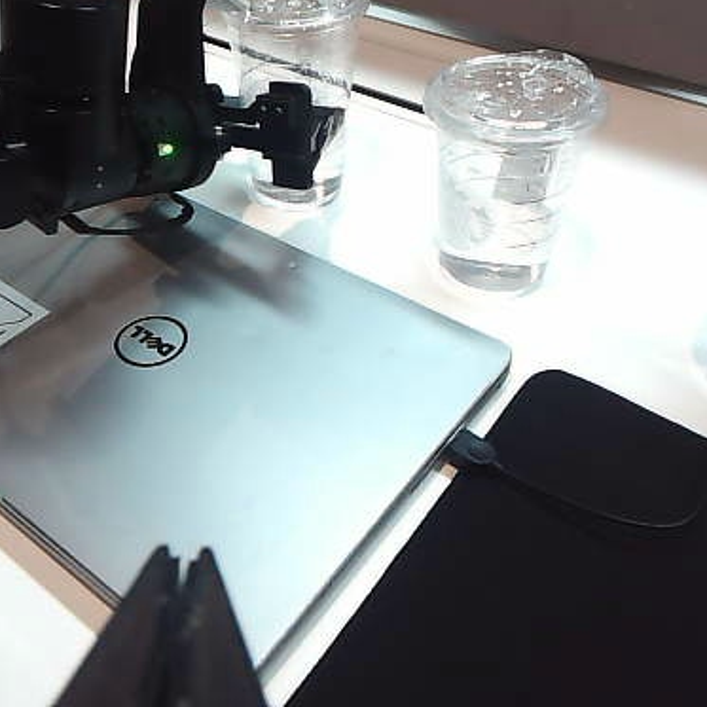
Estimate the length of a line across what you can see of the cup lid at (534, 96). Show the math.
Physical size ~ 9.4 cm
Endpoints: (425, 108), (602, 89)
Size in the image = sqrt((602 - 425)**2 + (108 - 89)**2) = 178 px
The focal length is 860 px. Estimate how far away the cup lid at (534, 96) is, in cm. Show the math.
Depth = focal length * physical size / size in the image = 860 * 9.4 / 178 = 45.4 cm
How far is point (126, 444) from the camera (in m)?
0.42
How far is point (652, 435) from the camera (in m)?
0.43
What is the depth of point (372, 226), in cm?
58.7
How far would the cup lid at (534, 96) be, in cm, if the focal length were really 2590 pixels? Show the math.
Depth = focal length * physical size / size in the image = 2590 * 9.4 / 178 = 136.8 cm
